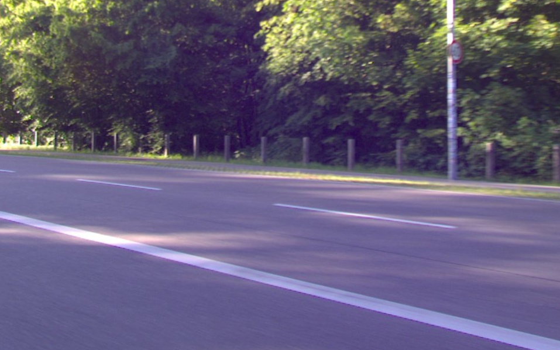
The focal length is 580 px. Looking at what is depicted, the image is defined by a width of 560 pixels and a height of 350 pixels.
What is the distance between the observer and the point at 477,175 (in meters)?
15.7

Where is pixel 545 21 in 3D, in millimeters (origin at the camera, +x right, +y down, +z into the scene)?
(7235, -4036, 15642)

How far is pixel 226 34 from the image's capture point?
22013 millimetres

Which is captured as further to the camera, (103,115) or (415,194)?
(103,115)

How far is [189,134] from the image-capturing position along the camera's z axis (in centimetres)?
2378

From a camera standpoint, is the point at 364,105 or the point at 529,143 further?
the point at 364,105

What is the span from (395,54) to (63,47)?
38.5ft

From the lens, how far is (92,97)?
25092 millimetres

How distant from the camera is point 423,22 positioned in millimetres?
17507

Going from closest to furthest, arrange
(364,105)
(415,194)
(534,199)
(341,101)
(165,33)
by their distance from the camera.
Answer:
(534,199) < (415,194) < (364,105) < (341,101) < (165,33)

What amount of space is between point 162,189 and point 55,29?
1213 cm

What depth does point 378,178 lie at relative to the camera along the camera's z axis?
527 inches

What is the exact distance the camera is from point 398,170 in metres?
16.4

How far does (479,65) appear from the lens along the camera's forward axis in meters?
14.9

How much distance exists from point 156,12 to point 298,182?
11.5 metres

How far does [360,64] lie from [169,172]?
7010mm

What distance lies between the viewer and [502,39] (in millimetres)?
14423

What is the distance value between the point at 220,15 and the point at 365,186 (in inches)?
596

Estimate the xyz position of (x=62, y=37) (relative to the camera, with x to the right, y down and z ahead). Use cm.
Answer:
(-775, -476, 2035)

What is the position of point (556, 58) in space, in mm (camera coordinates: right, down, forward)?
(6908, -2818, 14450)

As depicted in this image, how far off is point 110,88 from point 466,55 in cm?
1410

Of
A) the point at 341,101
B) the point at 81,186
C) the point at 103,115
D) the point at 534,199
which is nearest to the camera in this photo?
the point at 534,199

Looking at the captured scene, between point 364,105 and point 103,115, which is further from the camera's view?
point 103,115
